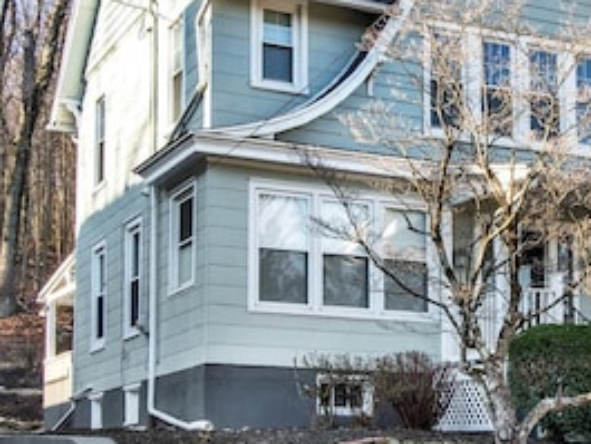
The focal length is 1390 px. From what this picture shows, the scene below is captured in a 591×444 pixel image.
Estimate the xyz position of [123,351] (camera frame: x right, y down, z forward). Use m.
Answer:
(-2.46, 1.87, 20.58)

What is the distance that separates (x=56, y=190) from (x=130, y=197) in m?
24.7

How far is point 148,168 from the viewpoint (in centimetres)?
1851

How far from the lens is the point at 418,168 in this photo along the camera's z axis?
47.9 feet

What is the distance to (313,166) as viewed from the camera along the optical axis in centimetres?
1680

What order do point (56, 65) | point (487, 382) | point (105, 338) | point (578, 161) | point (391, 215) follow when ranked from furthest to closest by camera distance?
point (56, 65) > point (105, 338) > point (391, 215) > point (578, 161) > point (487, 382)

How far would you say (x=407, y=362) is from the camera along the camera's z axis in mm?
16651

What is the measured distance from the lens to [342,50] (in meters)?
19.0

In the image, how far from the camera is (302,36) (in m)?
18.7

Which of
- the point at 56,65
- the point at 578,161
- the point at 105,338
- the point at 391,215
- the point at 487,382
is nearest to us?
the point at 487,382

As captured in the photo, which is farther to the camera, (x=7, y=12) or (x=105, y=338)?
(x=7, y=12)

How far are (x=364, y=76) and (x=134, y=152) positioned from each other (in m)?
4.75

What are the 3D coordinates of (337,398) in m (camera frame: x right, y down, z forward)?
(0.53, 2.19, 17.39)

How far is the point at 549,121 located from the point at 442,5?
6.29 feet

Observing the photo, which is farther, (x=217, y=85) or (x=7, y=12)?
(x=7, y=12)

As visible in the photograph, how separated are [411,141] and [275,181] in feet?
9.85

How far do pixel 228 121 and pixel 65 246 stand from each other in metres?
27.8

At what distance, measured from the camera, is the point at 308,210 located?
18.0 m

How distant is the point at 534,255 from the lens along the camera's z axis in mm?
19570

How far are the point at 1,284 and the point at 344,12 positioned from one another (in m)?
21.3

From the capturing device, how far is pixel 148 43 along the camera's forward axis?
68.3 feet

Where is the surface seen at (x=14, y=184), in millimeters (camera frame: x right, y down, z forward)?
(-7192, -992, 36931)

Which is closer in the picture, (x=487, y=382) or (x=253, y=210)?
(x=487, y=382)
